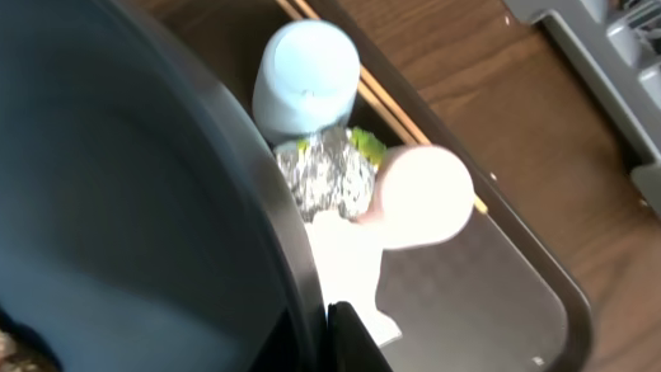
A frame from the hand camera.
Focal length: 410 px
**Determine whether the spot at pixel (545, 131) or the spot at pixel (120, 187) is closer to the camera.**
spot at pixel (120, 187)

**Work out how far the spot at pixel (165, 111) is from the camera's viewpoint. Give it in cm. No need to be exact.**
11

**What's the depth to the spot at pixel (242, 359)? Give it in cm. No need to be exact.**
12

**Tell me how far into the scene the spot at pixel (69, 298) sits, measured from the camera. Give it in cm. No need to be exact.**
14

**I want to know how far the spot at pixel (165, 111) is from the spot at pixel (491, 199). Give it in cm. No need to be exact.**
28

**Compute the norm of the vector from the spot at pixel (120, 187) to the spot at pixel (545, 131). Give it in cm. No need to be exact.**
34

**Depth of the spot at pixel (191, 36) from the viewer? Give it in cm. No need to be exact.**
31

